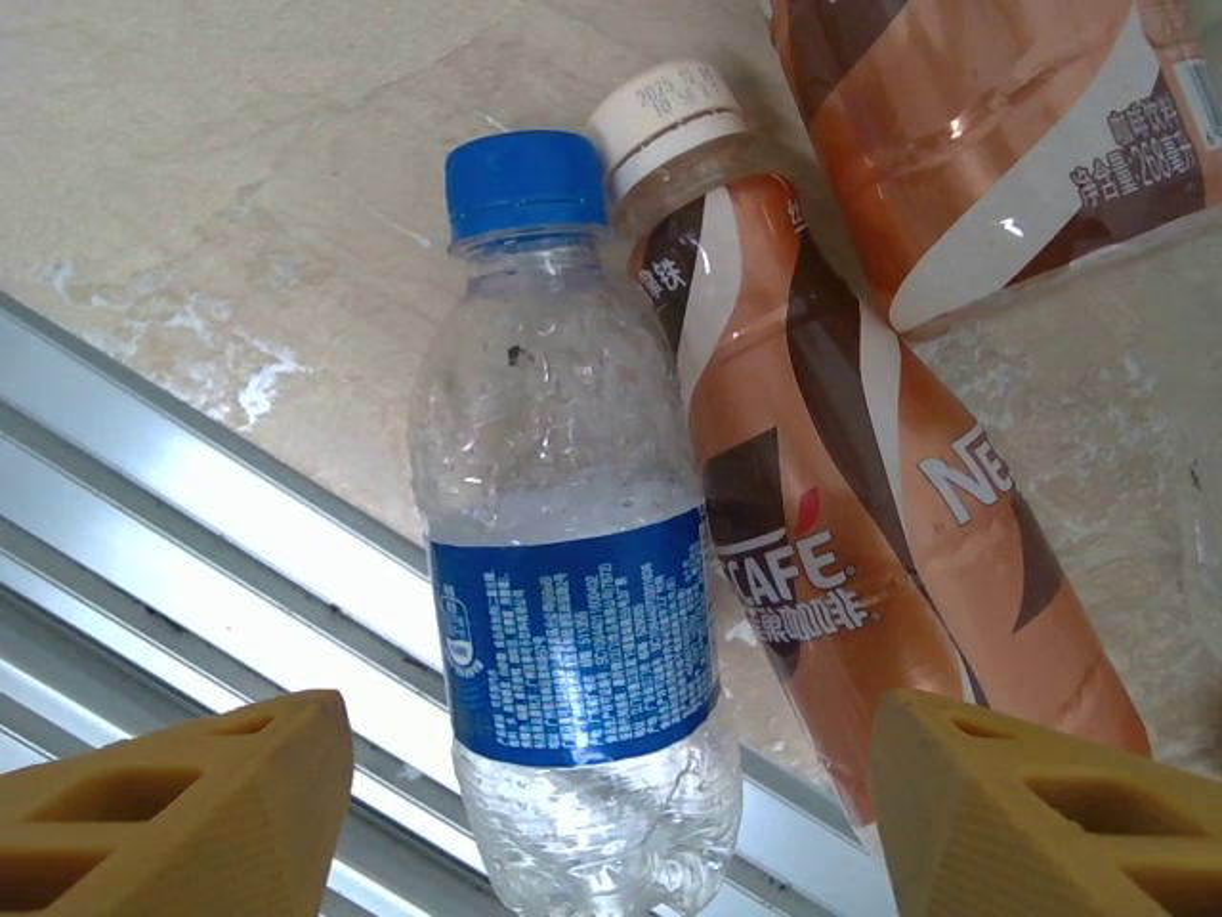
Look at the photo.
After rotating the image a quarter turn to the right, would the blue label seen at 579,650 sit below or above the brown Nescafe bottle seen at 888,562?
Above.

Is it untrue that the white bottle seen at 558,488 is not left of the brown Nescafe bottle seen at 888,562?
Yes.

